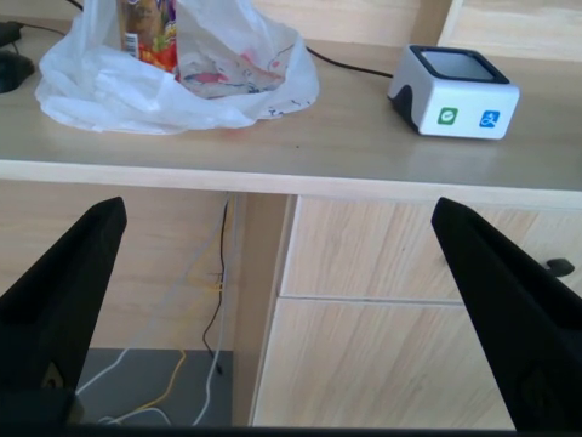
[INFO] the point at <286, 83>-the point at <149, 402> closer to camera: point at <286, 83>
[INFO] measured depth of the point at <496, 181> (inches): 14.5
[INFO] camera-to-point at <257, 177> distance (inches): 12.8
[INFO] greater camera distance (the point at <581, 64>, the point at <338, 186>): point at <581, 64>
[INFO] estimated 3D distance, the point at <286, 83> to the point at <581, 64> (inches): 25.4
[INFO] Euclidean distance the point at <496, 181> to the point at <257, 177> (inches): 8.4
